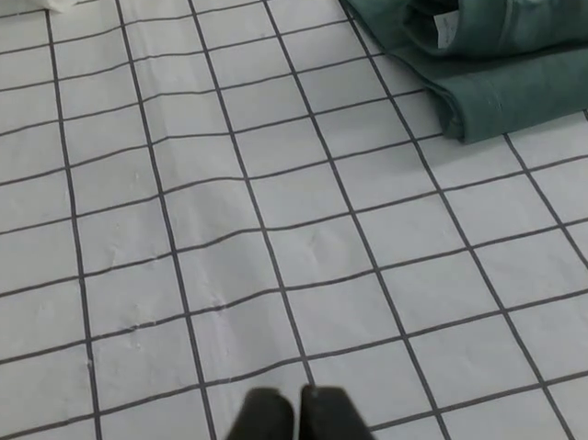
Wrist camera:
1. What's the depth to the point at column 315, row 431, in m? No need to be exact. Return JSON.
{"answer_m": 0.10}
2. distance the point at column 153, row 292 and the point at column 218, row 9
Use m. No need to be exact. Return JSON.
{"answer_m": 0.23}
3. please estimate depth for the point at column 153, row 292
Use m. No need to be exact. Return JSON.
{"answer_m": 0.40}
